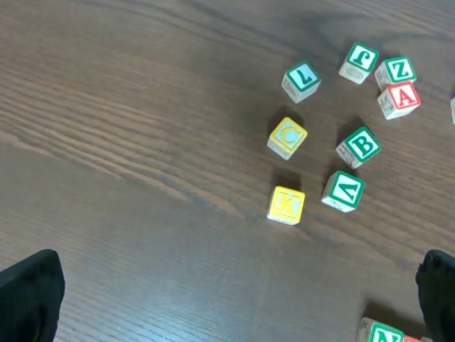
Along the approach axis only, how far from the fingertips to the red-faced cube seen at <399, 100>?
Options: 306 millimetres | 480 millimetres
306 millimetres
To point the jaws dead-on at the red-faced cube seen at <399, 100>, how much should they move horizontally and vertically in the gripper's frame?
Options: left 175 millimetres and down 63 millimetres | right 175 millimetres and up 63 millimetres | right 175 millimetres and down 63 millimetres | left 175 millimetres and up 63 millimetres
right 175 millimetres and down 63 millimetres
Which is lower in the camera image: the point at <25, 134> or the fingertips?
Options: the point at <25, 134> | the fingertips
the fingertips
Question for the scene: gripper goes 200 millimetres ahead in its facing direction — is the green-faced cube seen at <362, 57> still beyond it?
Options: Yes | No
Yes
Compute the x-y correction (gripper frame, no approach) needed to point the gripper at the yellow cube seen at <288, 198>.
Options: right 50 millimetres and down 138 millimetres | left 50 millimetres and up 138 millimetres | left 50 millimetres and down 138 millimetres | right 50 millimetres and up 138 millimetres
right 50 millimetres and down 138 millimetres
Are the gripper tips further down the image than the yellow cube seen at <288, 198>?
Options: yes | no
yes
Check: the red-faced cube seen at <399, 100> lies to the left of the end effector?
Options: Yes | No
No
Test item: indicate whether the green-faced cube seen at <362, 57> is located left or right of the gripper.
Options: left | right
right
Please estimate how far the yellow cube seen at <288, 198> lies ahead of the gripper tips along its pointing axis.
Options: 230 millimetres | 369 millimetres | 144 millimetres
230 millimetres
